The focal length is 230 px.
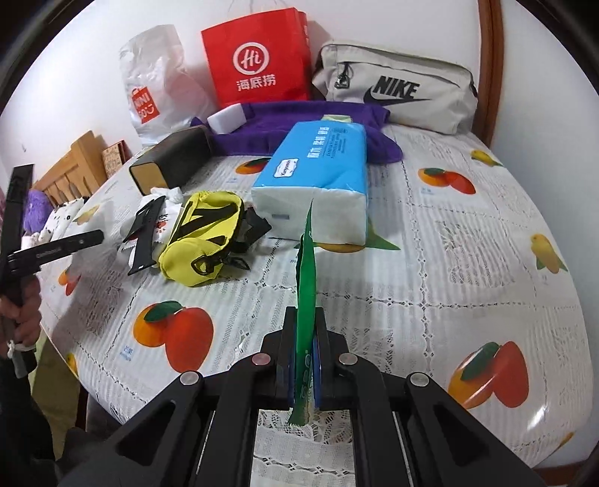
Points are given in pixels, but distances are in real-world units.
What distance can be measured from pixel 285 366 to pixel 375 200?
20.2cm

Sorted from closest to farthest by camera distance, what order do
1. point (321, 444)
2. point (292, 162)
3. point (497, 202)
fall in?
point (321, 444) < point (292, 162) < point (497, 202)

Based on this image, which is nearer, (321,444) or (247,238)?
(321,444)

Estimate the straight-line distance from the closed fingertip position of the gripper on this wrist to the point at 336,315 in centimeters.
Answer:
3.1

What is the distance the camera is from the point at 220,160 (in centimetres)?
33.4

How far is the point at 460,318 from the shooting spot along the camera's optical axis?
0.135m

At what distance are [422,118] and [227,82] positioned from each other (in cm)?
45.1

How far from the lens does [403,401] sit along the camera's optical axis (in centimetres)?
5.6

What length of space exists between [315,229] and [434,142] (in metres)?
0.324

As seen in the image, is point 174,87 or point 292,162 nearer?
point 292,162

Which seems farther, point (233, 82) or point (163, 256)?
point (233, 82)

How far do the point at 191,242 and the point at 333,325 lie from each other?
122 mm

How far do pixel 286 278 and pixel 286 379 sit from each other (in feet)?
0.371

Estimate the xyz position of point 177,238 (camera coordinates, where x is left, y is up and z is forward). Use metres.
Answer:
(0.116, 0.014, 0.187)

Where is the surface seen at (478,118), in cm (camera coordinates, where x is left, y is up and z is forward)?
(-50.3, 39.4, 43.3)

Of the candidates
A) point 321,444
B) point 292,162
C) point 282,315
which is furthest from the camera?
point 292,162

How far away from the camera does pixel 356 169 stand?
16.8cm

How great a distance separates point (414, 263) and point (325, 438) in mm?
144

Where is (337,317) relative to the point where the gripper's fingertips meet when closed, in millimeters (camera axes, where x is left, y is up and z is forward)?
(-21, -6, 21)

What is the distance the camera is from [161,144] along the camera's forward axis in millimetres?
281

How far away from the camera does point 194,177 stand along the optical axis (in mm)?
311

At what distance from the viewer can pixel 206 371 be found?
0.132m

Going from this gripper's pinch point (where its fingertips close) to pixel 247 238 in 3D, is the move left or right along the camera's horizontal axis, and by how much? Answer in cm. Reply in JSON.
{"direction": "left", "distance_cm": 4.5}

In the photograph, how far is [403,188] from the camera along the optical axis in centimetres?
23.9

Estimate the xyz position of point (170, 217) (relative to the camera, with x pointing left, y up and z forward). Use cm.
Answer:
(14.2, 3.9, 21.1)

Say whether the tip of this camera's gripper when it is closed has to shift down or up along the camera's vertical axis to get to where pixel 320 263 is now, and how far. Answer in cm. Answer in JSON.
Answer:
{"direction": "up", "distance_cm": 2.9}

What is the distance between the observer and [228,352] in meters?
0.141
